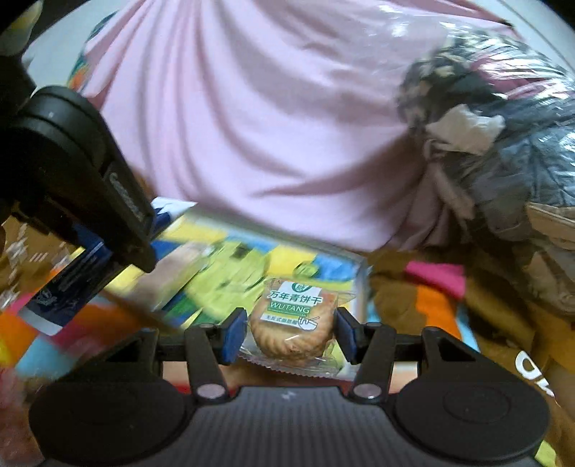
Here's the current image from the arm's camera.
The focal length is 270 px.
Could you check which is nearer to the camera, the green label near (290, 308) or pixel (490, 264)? green label near (290, 308)
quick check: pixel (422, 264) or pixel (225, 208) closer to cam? pixel (422, 264)
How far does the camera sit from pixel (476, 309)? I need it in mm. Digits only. 275
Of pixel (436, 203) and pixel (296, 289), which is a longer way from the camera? pixel (436, 203)
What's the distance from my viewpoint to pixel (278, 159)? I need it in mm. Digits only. 493
